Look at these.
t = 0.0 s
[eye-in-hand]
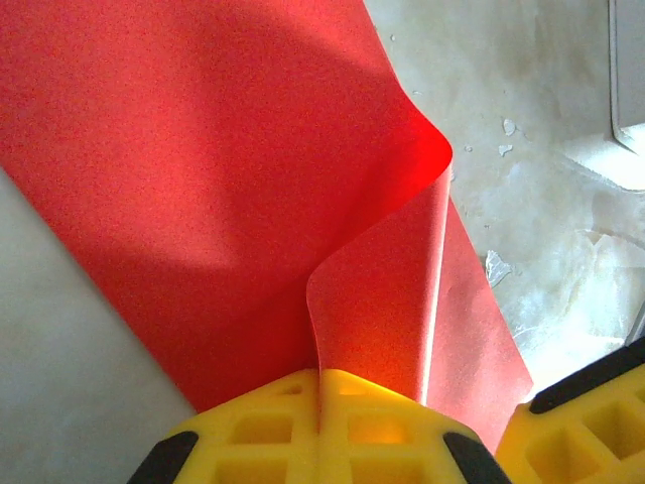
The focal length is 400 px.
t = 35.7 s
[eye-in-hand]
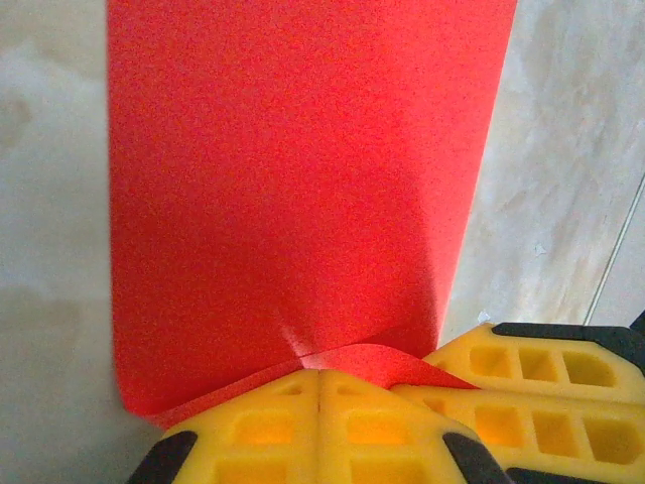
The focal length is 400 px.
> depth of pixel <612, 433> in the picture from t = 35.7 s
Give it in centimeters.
Maybe 9.1 cm.
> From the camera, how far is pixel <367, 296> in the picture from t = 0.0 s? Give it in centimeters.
The camera is 10.4 cm from pixel <367, 296> in the picture from t = 0.0 s.
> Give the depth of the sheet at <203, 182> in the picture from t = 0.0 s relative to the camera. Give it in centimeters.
Somewhere near 8.2 cm.
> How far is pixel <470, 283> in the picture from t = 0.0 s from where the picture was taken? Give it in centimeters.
It's 13.6 cm away.
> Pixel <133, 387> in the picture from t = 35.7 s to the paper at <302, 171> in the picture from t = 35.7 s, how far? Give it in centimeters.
Close to 4.7 cm.
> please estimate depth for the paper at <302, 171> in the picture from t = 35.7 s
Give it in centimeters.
Depth: 7.6 cm.
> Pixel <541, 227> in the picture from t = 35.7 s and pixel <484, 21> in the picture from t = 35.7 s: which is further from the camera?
Pixel <541, 227> in the picture from t = 35.7 s, I'd say.
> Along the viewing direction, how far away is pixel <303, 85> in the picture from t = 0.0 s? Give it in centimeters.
The depth is 9.8 cm.
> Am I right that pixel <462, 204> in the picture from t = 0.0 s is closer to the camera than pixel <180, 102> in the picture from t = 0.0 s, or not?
no
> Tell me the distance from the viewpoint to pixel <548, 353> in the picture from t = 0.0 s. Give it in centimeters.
17.0 cm or so.
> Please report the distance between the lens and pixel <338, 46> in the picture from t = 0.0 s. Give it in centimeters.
Roughly 10.5 cm from the viewpoint.
